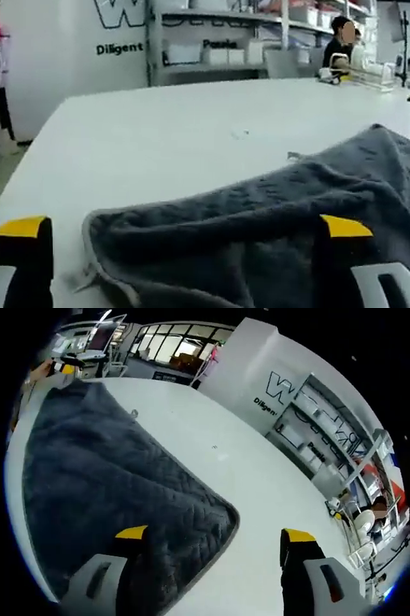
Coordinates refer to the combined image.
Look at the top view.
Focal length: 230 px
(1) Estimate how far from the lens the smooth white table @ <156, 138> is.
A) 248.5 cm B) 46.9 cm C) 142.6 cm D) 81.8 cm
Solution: B
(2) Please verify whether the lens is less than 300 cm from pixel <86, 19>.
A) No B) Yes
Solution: B
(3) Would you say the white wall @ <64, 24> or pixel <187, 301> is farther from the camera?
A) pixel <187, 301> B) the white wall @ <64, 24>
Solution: B
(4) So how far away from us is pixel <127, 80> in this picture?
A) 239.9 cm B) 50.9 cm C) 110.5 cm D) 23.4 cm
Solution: A
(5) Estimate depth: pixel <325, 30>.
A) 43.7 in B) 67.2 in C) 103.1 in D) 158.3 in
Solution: C
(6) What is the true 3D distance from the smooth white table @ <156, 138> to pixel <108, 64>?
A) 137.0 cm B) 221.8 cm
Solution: B
